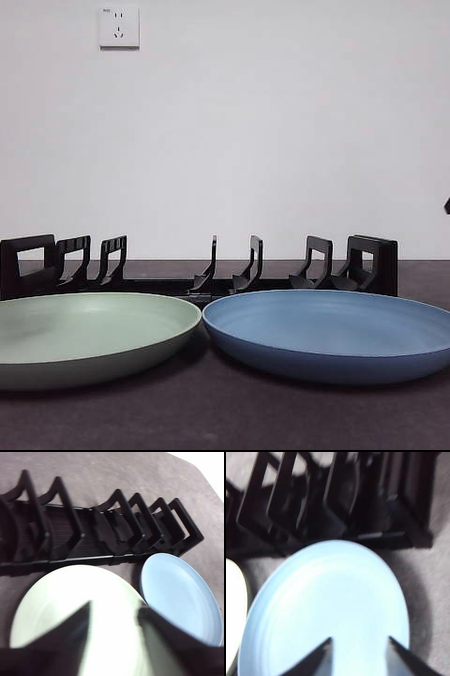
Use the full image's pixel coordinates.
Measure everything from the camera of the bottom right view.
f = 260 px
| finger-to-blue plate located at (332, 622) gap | 147 millimetres |
